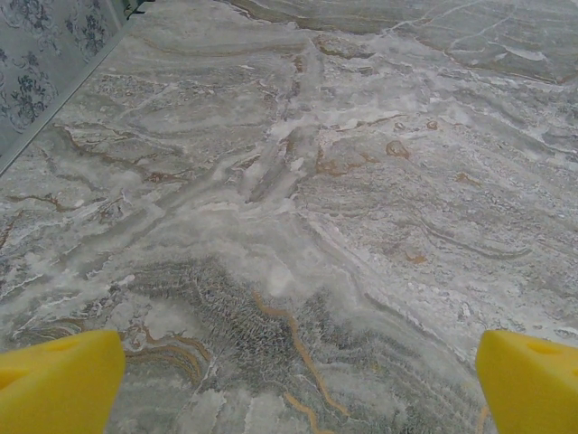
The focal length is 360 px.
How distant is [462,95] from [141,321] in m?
0.243

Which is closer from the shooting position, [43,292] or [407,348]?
[407,348]

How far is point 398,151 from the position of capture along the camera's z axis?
0.214 meters

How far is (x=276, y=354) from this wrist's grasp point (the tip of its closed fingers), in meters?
0.058

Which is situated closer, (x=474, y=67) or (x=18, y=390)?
(x=18, y=390)

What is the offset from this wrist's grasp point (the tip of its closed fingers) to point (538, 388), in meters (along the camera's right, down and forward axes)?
(0.048, -0.001, -0.022)

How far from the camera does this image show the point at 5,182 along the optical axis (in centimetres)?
21.1

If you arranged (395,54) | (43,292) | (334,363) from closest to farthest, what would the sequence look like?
(334,363)
(43,292)
(395,54)

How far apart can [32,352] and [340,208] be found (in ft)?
0.471

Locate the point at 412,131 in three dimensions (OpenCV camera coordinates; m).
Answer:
(0.075, -0.054, 0.224)

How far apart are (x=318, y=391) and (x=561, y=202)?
160 mm

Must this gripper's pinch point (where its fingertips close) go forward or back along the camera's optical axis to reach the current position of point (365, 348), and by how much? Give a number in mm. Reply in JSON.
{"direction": "forward", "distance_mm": 53}

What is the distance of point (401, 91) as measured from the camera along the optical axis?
9.82 inches

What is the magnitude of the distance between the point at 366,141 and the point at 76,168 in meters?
0.180

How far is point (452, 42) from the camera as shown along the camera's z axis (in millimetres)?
287

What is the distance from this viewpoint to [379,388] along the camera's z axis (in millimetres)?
137

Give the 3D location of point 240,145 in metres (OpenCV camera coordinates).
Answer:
(-0.033, -0.045, 0.223)

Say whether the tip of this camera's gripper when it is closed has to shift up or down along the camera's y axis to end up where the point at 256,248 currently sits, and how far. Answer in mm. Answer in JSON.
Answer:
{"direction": "up", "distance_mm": 20}

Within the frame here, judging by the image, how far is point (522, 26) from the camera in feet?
0.979

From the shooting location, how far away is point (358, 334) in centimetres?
14.9

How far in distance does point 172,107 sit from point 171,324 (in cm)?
15.9

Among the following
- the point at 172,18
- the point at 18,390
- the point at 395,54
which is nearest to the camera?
the point at 18,390

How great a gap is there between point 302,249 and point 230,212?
45 millimetres

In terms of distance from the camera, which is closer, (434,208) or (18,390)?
(18,390)

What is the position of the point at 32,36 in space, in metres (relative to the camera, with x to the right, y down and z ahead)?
(-0.232, -0.160, 0.311)

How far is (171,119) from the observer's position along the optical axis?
0.789ft

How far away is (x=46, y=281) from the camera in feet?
0.558
